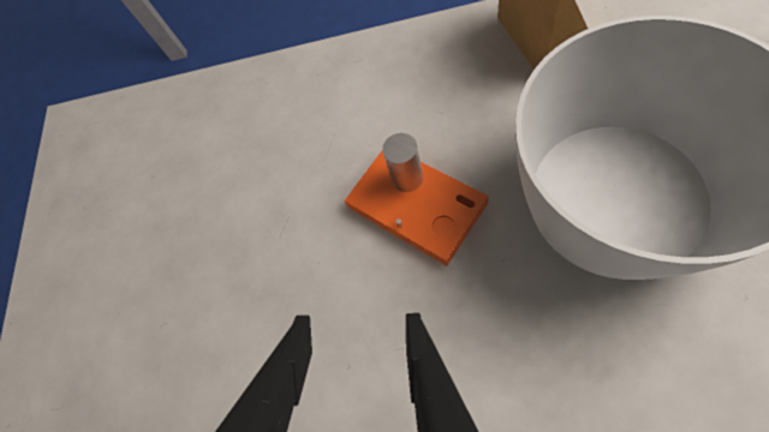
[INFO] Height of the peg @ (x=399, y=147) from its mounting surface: 7 centimeters
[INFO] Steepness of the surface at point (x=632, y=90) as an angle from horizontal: 77 degrees
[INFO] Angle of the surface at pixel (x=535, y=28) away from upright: 0 degrees
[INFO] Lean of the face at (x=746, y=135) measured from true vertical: 11 degrees
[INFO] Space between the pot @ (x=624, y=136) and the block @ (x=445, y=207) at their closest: 4 centimeters
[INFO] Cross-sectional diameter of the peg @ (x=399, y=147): 4 centimeters
